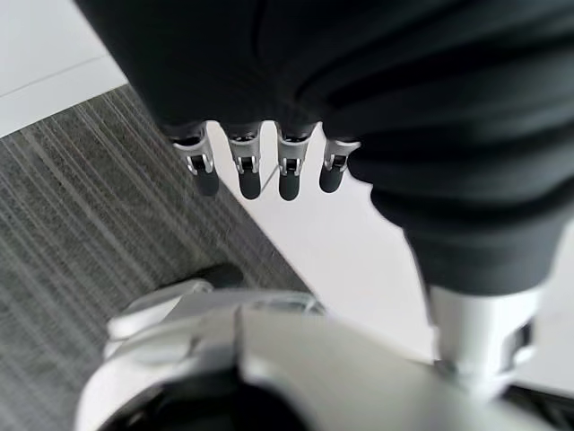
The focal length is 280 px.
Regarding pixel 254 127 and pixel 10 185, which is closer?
pixel 254 127

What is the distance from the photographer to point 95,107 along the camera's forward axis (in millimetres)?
578

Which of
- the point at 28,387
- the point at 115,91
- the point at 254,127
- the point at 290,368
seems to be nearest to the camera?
the point at 290,368

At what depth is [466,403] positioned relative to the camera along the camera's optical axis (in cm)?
7.6

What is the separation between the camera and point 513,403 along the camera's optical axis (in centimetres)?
8.3

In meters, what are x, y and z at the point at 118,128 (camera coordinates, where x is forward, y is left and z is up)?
(0.584, 0.364, 0.216)

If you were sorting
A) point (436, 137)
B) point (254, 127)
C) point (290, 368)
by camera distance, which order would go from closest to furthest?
point (436, 137) < point (290, 368) < point (254, 127)

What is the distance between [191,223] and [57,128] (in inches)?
12.27

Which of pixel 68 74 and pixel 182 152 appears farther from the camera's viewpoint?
pixel 68 74

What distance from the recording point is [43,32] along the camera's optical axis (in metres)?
0.44

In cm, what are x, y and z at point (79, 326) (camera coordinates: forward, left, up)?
(50.5, 38.6, -17.0)

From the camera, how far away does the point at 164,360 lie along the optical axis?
99 mm

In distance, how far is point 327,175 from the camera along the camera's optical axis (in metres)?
0.15

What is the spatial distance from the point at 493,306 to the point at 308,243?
0.46 metres

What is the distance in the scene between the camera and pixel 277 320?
3.86 inches

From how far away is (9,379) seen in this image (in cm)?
46.2

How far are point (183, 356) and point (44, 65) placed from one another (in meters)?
0.65

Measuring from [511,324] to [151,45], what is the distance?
10.4cm

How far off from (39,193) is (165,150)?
0.24 metres

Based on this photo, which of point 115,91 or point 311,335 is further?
point 115,91

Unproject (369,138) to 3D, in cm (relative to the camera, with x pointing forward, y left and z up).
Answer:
(6.3, -1.7, 2.1)

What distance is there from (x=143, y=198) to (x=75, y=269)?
17.8 cm

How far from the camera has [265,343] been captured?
9.0cm
